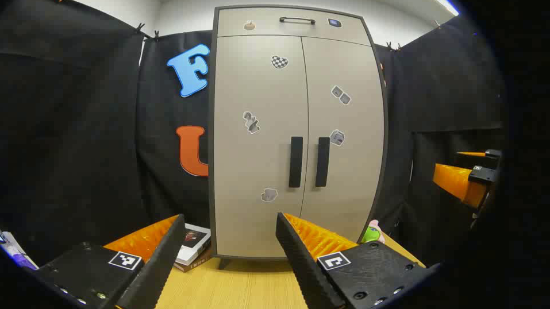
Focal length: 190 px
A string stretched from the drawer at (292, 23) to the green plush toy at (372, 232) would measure 102.6 centimetres.
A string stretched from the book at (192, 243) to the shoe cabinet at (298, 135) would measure 66.5 centimetres.
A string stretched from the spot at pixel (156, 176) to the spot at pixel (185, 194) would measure 21.9 centimetres.
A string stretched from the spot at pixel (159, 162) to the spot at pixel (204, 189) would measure 32.2 centimetres.
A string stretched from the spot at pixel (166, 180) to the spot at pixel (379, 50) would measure 136.5 centimetres.
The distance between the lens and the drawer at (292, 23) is 43.9 centimetres.
